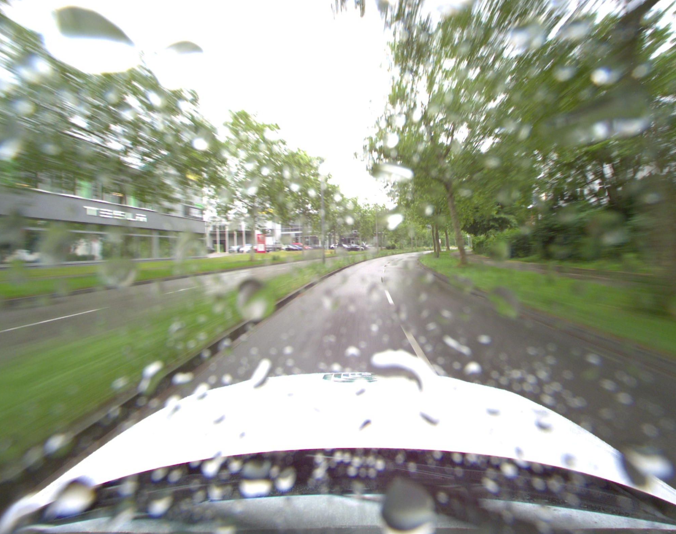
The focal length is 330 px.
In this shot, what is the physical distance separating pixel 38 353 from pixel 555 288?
11.3m

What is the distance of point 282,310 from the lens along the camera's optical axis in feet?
28.5

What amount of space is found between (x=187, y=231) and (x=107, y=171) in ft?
80.7

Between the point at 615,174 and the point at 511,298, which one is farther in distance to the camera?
the point at 615,174

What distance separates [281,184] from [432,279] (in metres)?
18.5

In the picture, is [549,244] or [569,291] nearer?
[569,291]

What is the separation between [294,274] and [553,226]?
732 inches

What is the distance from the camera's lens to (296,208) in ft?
141

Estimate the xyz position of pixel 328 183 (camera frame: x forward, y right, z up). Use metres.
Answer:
(44.79, -1.35, 11.47)

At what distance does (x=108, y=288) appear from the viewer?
13340 millimetres

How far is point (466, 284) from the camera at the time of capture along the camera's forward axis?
12.7 metres

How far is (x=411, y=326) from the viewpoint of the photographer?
267 inches

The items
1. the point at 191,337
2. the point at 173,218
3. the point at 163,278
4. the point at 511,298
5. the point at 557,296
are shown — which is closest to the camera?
the point at 191,337

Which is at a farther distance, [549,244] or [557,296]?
[549,244]

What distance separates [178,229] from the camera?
3616 centimetres

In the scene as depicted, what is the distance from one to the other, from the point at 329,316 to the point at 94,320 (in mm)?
5415

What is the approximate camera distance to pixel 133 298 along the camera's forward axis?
10.8m

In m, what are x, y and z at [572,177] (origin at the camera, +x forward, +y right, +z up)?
(25.24, 18.63, 7.05)

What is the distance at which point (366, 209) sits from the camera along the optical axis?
7236cm

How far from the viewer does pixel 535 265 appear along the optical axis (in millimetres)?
21620

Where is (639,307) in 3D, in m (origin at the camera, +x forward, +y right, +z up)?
(6.16, 5.73, -0.75)

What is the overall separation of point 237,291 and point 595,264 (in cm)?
1858

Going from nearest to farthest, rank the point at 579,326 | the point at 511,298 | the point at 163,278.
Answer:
the point at 579,326
the point at 511,298
the point at 163,278
